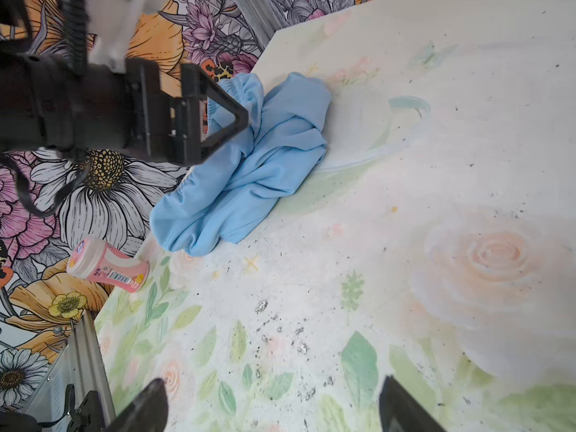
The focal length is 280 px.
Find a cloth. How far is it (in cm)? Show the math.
Location: (221, 202)
Edge pixels: (200, 255), (295, 73)
Apparent size = sqrt((295 - 200)**2 + (255 - 73)**2) = 205 px
Real size ~ 26.1 cm
Distance = focal length * real size / apparent size = 280 * 26.1 / 205 = 35.6 cm
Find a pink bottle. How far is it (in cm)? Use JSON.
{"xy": [98, 262], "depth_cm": 42.9}
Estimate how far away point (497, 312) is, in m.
0.19
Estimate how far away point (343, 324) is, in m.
0.25
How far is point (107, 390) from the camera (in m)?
0.42
